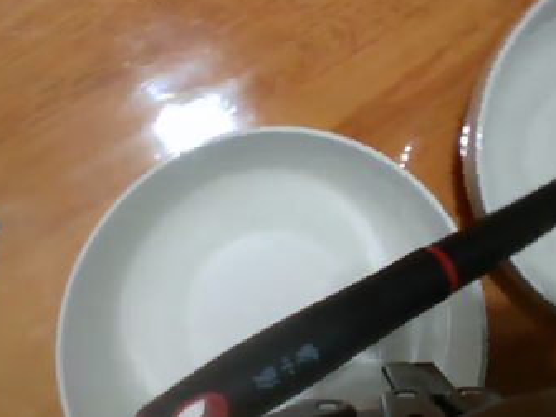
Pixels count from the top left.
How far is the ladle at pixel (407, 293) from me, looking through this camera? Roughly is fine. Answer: 11 inches
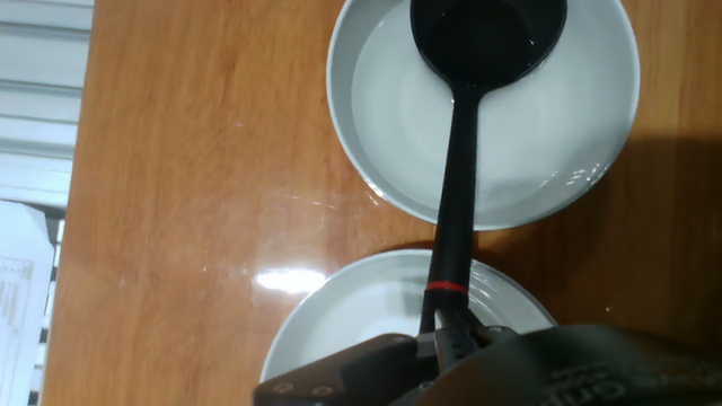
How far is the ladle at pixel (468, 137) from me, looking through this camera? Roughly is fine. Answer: 12 inches
